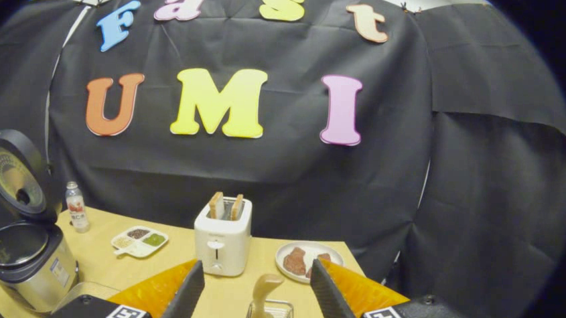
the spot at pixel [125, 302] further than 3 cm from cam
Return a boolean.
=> True
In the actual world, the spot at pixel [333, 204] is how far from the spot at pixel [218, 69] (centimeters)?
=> Around 77.1 cm, point to point.
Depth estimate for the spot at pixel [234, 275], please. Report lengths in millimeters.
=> The depth is 452 mm.
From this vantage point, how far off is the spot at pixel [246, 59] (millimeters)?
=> I'd say 783 mm.
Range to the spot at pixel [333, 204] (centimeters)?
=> The depth is 84.0 cm.
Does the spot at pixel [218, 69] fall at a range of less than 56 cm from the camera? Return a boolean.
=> False
